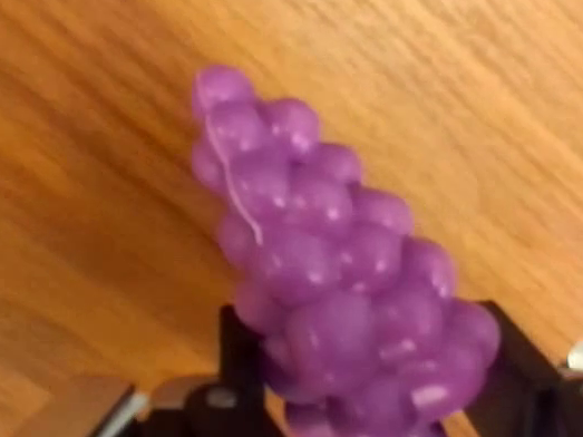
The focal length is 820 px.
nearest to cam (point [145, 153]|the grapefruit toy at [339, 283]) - the grapefruit toy at [339, 283]
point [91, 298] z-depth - 181 mm
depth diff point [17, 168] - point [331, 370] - 30 mm
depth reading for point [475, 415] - 162 mm
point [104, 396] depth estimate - 120 mm
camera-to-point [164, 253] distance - 181 mm
